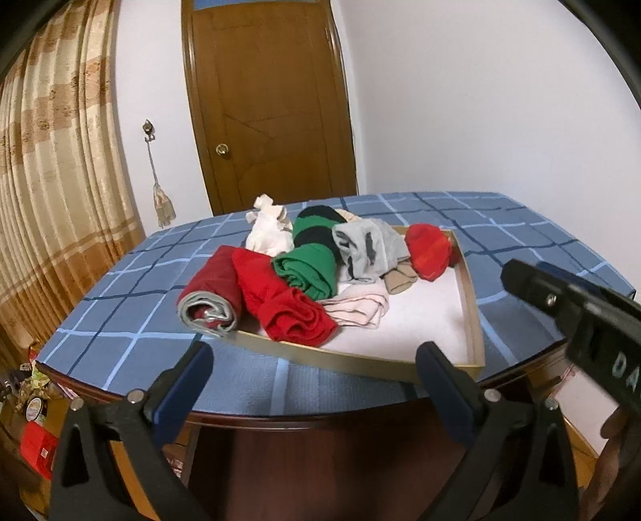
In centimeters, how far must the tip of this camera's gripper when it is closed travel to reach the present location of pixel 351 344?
10.0

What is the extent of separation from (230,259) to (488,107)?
874 millimetres

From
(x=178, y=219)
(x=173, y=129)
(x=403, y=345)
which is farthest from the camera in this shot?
(x=178, y=219)

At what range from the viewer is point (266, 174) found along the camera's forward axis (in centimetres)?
125.8

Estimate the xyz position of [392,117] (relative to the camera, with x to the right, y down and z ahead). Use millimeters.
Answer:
(393, -778, 990)

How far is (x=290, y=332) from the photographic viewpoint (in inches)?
7.65

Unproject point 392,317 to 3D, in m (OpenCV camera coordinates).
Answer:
(0.082, 0.045, 0.240)

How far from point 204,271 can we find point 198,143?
3.767 ft

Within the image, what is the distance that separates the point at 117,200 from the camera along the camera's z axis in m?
0.90

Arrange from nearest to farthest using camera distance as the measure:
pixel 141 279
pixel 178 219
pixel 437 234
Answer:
1. pixel 437 234
2. pixel 141 279
3. pixel 178 219

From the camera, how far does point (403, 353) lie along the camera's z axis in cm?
19.9

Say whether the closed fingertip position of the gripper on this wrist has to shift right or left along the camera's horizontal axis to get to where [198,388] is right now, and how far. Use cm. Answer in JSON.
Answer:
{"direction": "left", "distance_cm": 4.7}

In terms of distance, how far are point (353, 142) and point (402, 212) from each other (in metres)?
1.07

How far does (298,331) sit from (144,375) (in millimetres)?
181

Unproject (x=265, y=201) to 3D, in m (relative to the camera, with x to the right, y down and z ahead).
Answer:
(-0.074, -0.113, 0.368)

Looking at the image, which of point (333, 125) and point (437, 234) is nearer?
point (437, 234)

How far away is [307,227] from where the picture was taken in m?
0.28

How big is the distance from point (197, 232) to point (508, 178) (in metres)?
0.94

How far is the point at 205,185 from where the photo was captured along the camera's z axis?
1.17 metres

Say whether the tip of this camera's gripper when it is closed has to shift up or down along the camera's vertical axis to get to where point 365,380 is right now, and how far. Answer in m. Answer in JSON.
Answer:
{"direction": "down", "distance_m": 0.052}

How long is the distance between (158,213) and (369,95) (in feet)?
4.36

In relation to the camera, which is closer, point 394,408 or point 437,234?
point 394,408

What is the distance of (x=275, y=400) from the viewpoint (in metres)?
0.18

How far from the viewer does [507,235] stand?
0.35 meters

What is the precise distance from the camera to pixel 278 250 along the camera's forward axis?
30.8 cm

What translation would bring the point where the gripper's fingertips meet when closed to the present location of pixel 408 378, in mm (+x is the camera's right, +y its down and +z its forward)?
(75, 47, 39)

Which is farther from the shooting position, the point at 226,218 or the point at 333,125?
the point at 333,125
